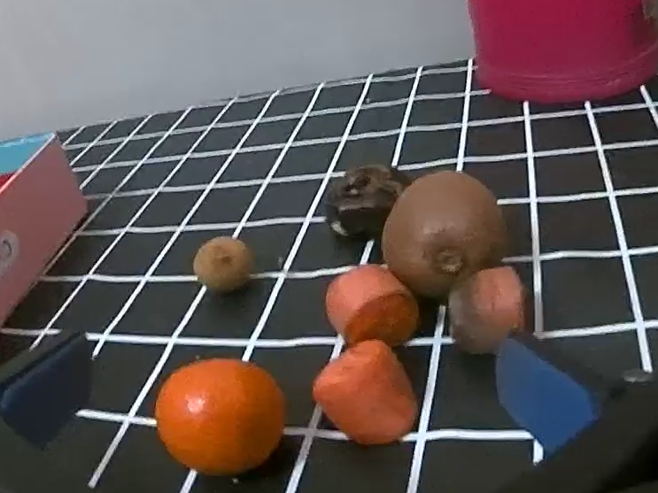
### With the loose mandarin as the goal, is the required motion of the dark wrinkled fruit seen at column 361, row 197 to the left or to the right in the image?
left

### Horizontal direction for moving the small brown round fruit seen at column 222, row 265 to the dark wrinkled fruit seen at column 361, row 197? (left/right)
right

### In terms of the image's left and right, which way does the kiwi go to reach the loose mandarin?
left

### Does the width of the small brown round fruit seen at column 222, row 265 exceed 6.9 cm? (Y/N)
N

